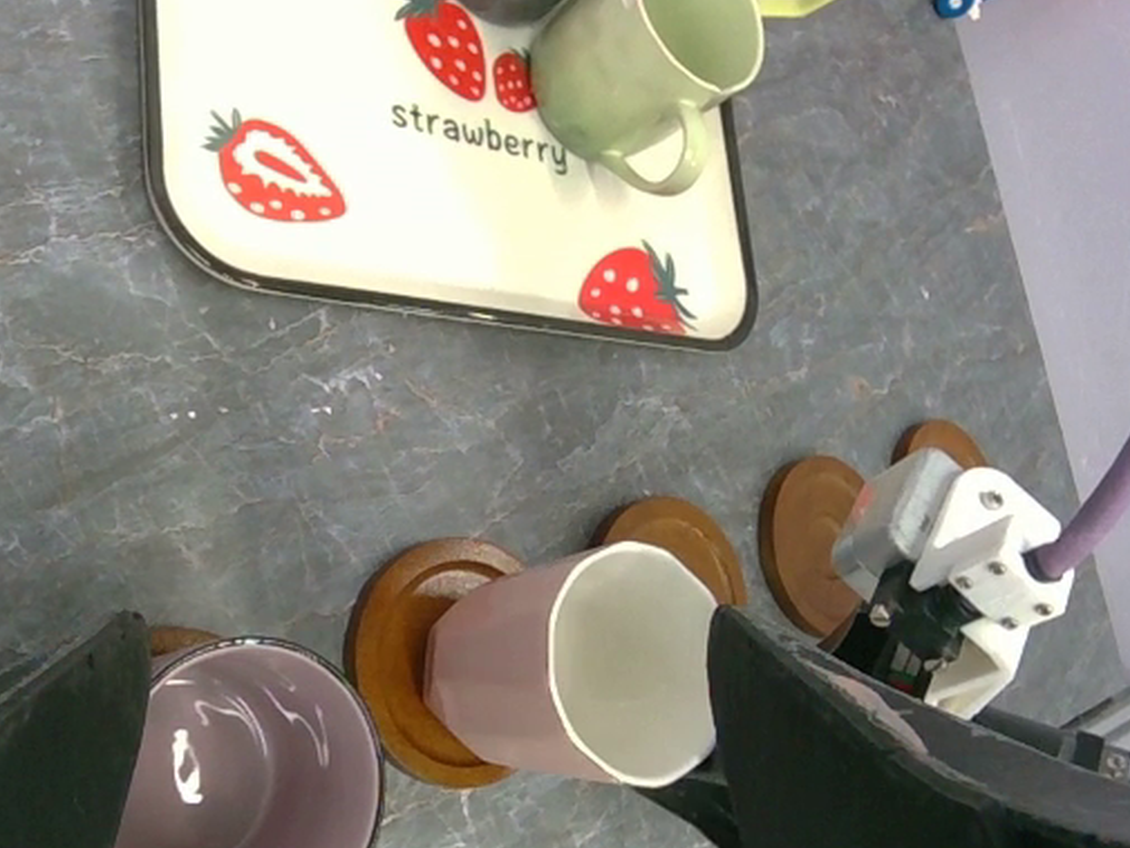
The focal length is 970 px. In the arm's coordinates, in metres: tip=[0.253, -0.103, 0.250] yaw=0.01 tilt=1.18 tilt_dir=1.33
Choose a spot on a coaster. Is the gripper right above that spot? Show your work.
Coaster: pixel (437, 571)
Spot straight below the gripper: (97, 694)
Error right in the image ~ 0.139 m
Error up in the image ~ 0.055 m
Image right, in the arm's axes = (cos(yaw), sin(yaw)) = (cos(0.01), sin(0.01)) = (1.000, 0.010)
Image up, in the arm's axes = (-sin(yaw), cos(yaw)) = (-0.010, 1.000)
Move = error right * image right + error up * image up = 0.139 * (1.000, 0.010) + 0.055 * (-0.010, 1.000) = (0.138, 0.056) m
New position = tip + move = (0.253, -0.103) + (0.138, 0.056) = (0.391, -0.047) m
Length of the move = sqrt(0.138**2 + 0.056**2) = 0.149 m
Lined up (within 0.02 m)? 0.149 >= 0.02, so no
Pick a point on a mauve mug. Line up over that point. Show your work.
Mauve mug: pixel (515, 649)
Spot straight below the gripper: (97, 694)
Error right in the image ~ 0.122 m
Error up in the image ~ 0.013 m
Image right, in the arm's axes = (cos(yaw), sin(yaw)) = (cos(0.01), sin(0.01)) = (1.000, 0.010)
Image up, in the arm's axes = (-sin(yaw), cos(yaw)) = (-0.010, 1.000)
Move = error right * image right + error up * image up = 0.122 * (1.000, 0.010) + 0.013 * (-0.010, 1.000) = (0.122, 0.014) m
New position = tip + move = (0.253, -0.103) + (0.122, 0.014) = (0.375, -0.089) m
Length of the move = sqrt(0.122**2 + 0.014**2) = 0.123 m
Lined up before moving (within 0.02 m)? 0.123 >= 0.02, so no
